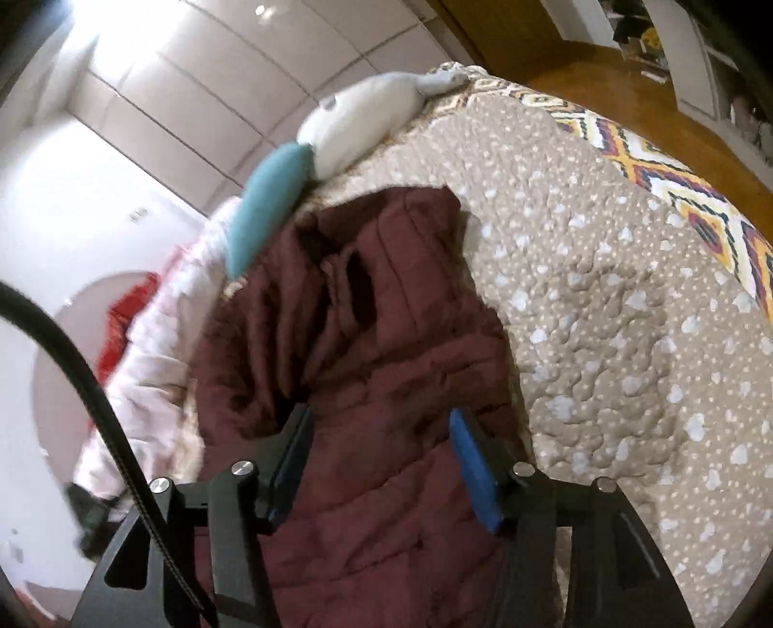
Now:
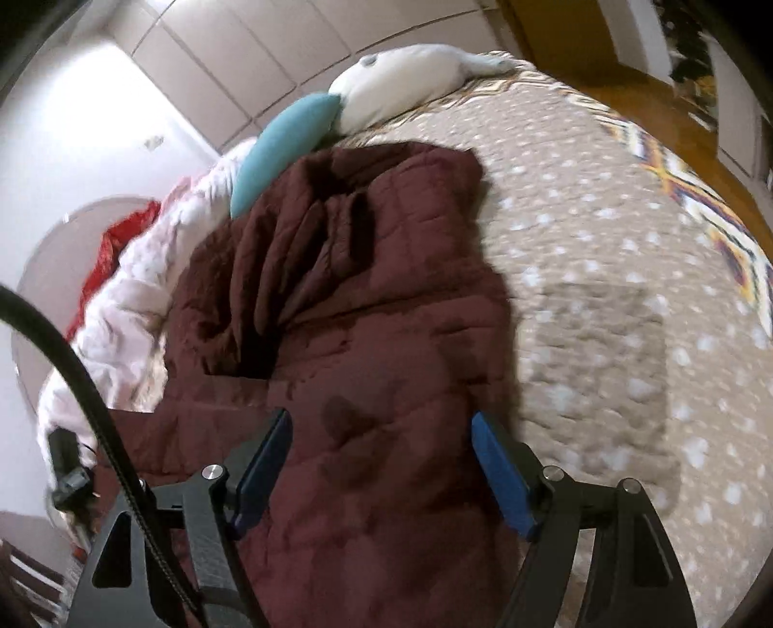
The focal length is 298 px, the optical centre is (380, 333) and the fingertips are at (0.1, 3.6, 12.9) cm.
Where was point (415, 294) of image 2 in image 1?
[420, 342]
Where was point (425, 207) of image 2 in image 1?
[413, 256]
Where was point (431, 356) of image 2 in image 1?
[444, 393]
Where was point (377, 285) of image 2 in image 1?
[384, 339]
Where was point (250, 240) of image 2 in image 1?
[261, 312]
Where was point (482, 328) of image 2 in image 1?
[484, 362]
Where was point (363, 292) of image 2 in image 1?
[373, 347]
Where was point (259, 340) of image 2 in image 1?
[288, 403]
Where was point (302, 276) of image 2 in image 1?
[315, 339]
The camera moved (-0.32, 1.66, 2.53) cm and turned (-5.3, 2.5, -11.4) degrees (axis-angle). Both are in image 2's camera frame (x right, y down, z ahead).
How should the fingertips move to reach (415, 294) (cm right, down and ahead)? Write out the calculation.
Match in image 1: (420, 342)
Lens distortion: small
Corrected for the turn = (420, 342) rotated by (5.3, -2.5, 11.4) degrees = (407, 321)
Shift in y = 321 − 294 = 27 px
Pixels from centre = 321 − 333 = -12 px
Depth = (focal length × move down − pixels from centre × move ahead) ÷ shift = (298 × 1.66 − (-12) × 2.53) ÷ 27 = (494.68 − (-30.36)) ÷ 27 = 525.04 ÷ 27 = 19.4 cm
Right of the camera = (x − centre x) × depth ÷ focal length = (415 − 380) × 19.4 ÷ 298 = 2.3 cm
Down from the camera = (y − centre y) × depth ÷ focal length = (294 − 333) × 19.4 ÷ 298 = -2.5 cm
From the fingertips = (right, down, depth) − fingertips = (2.3, -2.5, 19.4) − (0.1, 3.6, 12.9) = (2.2, -6.1, 6.5) cm
Between the fingers? no
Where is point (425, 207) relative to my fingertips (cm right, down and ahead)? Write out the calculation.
Match in image 1: (413, 256)
Lens distortion: too large to triangulate
Estimated depth ≈ 21.3 cm
Right of the camera ≈ 3.5 cm
Down from the camera ≈ -9.7 cm
From the fingertips = (right, down, depth) − fingertips = (3.5, -9.7, 21.3) − (0.1, 3.6, 12.9) = (3.4, -13.3, 8.4) cm
Between the fingers? no
